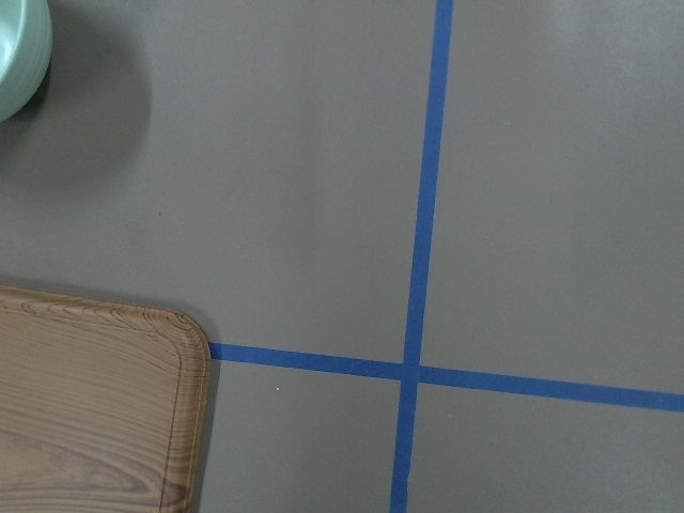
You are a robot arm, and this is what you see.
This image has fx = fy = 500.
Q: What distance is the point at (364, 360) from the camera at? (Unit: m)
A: 0.298 meters
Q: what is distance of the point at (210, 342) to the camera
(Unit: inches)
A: 12.1 inches
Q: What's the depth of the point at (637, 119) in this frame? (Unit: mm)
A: 288 millimeters
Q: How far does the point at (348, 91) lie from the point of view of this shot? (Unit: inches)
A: 11.9 inches
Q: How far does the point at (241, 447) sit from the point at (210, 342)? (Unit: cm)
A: 6.6 centimeters
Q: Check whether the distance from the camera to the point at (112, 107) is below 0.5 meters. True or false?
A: true
